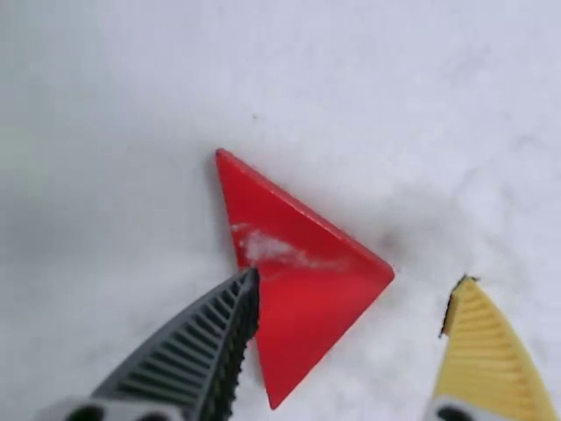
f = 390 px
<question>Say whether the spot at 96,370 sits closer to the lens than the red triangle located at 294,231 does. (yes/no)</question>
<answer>No</answer>
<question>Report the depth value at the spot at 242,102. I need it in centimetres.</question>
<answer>It's 11 cm away.</answer>
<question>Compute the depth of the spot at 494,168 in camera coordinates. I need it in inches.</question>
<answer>I'd say 5 in.</answer>
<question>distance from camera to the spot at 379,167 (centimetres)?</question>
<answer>Estimated at 12 cm.</answer>
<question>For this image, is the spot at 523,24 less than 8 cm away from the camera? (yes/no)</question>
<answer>No</answer>
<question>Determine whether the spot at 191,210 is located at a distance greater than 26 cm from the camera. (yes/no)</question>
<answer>No</answer>
